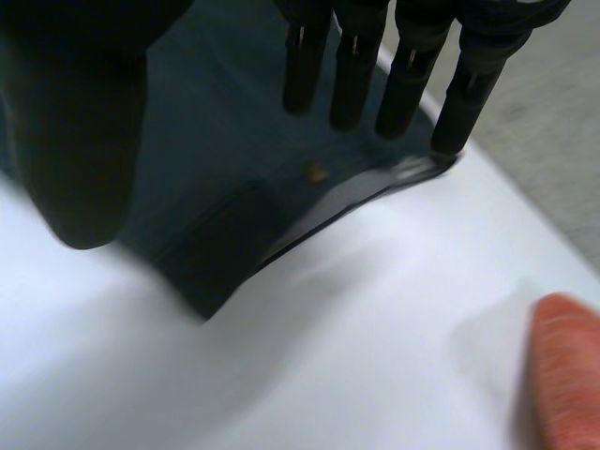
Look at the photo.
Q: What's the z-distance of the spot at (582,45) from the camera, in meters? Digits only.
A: 0.47
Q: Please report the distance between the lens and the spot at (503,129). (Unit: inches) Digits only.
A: 22
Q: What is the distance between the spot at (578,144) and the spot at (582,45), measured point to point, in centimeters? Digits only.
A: 13
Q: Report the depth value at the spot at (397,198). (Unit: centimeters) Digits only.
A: 36
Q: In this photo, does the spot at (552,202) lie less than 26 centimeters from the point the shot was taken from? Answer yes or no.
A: No.
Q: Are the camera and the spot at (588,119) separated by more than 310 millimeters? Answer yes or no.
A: Yes.
